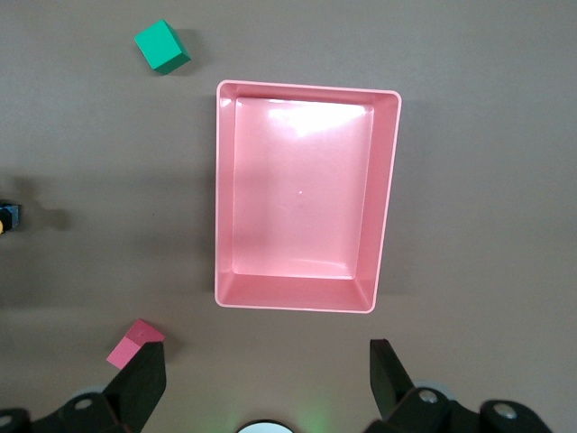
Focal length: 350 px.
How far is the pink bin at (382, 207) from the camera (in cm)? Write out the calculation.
Physical span ~ 24.4 cm
Edge pixels: (216, 193), (388, 204)
Span in the image = sqrt((388 - 216)**2 + (204 - 193)**2) = 172 px
Depth = focal length * physical span / span in the image = 350 * 24.4 / 172 = 49.7 cm
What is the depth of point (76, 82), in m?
0.535
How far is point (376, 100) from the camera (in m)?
0.509
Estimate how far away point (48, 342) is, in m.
0.649
